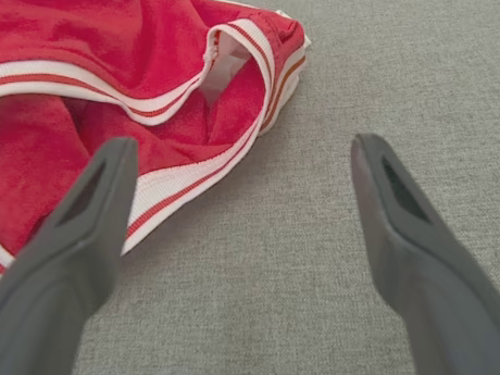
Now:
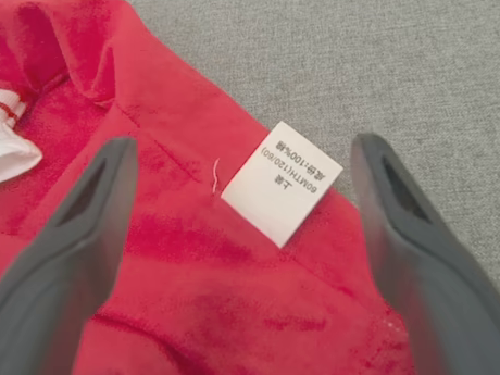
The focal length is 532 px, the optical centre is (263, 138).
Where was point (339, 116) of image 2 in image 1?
[282, 186]
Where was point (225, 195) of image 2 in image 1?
moved
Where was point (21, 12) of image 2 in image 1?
moved
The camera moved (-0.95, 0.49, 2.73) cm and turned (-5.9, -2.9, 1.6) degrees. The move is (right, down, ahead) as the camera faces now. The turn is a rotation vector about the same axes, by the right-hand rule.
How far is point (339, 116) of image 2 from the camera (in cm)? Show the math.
Match in image 1: (282, 186)
Lens distortion: small
With the camera's turn undone = (282, 186) rotated by (5.9, 2.9, -1.6) degrees = (309, 130)
Shift in x = 309 - 339 = -30 px
Pixels from centre = 309 - 263 = 46 px
Depth = (focal length * move right - pixels from centre * move ahead) / shift = (532 * (-0.95) - 46 * 2.73) / (-30) = (-505.4 - 125.58) / (-30) = -630.98 / (-30) = 21.0 cm
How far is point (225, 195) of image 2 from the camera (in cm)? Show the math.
Match in image 1: it moved, so can't triangulate
Depth by eye ≈ 17.4 cm
